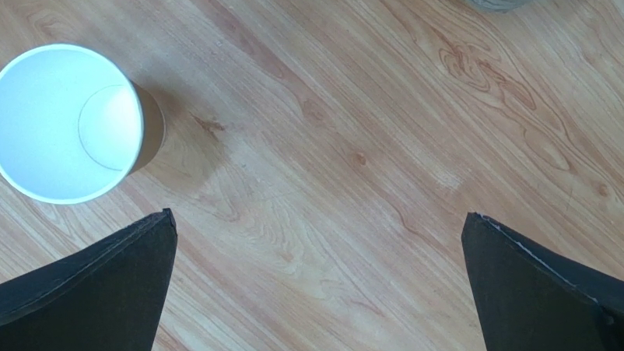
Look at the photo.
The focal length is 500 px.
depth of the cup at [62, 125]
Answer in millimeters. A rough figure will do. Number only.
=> 346
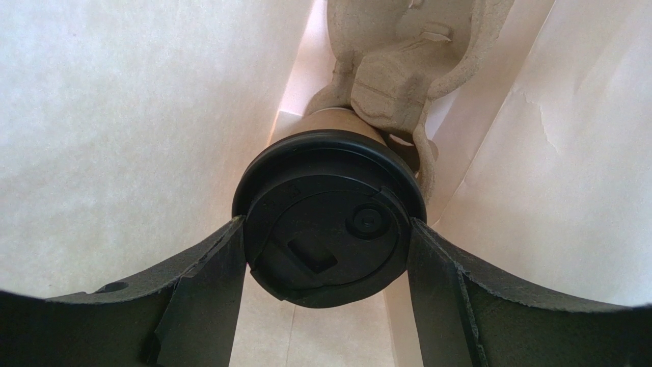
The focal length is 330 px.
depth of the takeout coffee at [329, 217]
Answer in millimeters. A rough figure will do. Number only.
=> 134
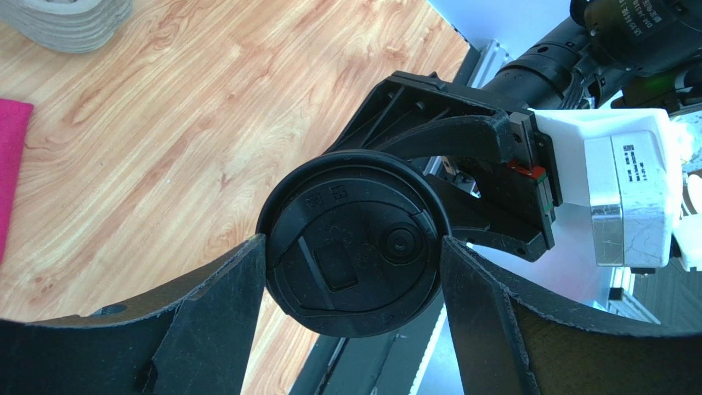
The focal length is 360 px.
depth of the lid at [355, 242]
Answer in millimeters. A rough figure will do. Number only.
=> 147
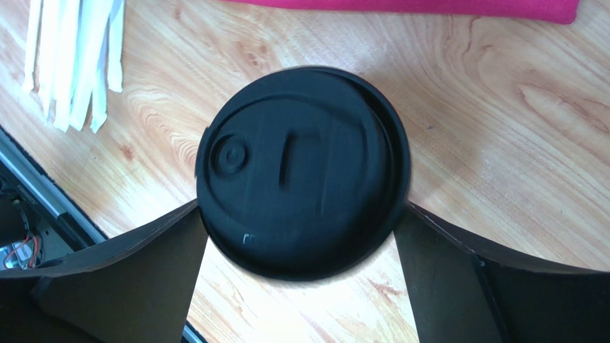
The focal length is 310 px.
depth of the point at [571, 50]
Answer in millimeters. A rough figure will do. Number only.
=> 156
